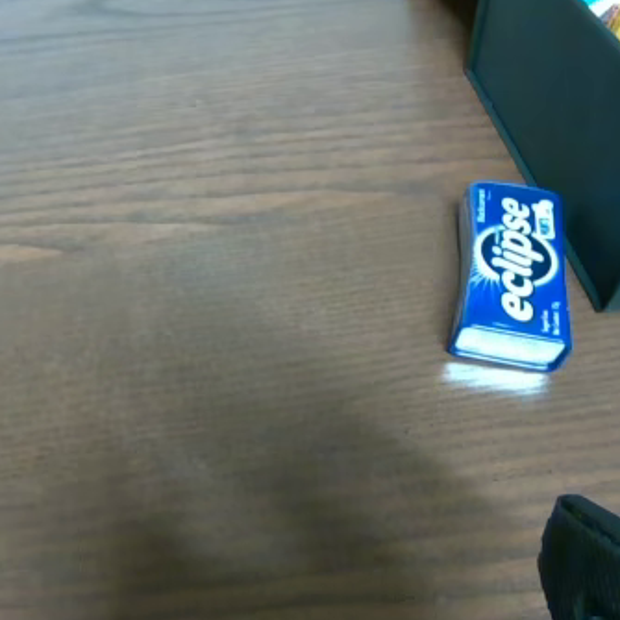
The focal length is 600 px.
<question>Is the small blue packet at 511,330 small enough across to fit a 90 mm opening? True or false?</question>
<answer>True</answer>
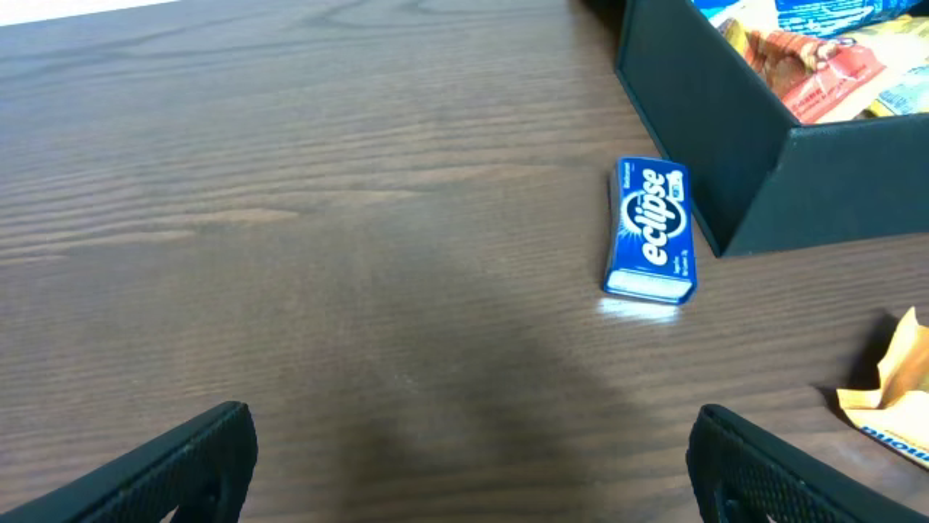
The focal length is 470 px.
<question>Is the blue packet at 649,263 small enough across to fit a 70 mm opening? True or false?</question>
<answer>True</answer>
